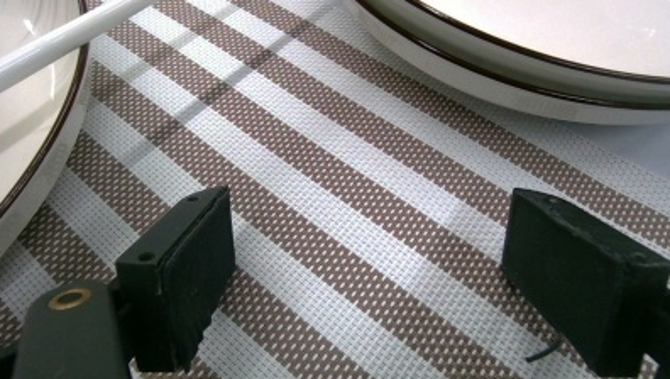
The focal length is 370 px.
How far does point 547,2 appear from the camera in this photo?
0.14 m

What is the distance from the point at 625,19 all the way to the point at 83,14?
187mm

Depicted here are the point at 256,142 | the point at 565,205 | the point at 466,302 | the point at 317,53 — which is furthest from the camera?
the point at 317,53

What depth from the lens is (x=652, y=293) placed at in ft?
0.18

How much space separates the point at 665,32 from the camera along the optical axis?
0.439ft

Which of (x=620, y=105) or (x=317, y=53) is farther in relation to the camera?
(x=317, y=53)

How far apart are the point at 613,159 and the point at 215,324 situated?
132 millimetres

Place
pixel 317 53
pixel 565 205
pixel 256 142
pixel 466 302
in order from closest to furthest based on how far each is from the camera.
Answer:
pixel 565 205 → pixel 466 302 → pixel 256 142 → pixel 317 53

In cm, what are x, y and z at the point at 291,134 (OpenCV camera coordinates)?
(-1.4, -1.8, 12.2)

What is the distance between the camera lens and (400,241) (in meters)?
0.10

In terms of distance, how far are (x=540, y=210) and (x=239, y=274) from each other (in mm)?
75

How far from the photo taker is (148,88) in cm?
13.1

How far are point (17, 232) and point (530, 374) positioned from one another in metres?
0.12

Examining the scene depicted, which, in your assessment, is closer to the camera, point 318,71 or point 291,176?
point 291,176

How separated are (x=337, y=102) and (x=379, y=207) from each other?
0.04 m

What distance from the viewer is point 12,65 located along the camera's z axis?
0.284ft

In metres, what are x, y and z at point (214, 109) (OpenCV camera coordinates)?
(-0.042, -0.028, 0.127)

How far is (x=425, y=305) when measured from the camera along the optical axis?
0.10 m

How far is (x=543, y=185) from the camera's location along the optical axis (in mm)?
114

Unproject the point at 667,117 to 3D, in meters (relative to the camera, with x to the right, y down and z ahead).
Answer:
(0.085, -0.018, 0.093)

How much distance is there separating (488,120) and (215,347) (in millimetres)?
109

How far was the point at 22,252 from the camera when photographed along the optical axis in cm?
10.2
